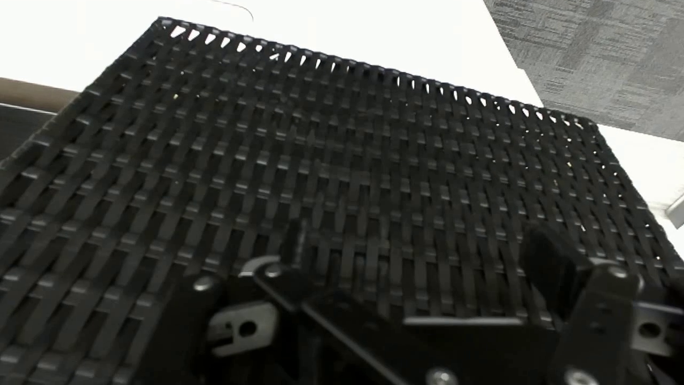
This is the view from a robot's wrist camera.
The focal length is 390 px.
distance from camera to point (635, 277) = 11.5 centimeters
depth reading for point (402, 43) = 51.2 centimeters
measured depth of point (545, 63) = 120.6 centimeters
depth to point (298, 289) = 10.6 centimeters
